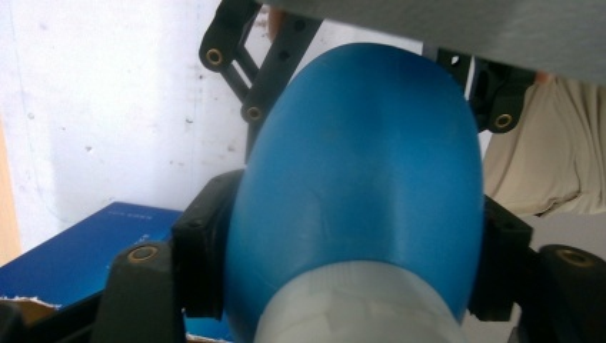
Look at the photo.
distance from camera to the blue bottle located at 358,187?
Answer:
~65 millimeters
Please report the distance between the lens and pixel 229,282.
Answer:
~76 millimeters
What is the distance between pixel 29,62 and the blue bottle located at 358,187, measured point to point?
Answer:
~389 millimeters
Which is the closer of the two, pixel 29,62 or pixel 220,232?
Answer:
pixel 220,232
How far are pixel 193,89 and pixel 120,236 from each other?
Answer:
~155 millimeters
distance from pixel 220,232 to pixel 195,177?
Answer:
~274 millimeters
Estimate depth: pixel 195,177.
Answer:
~337 millimeters
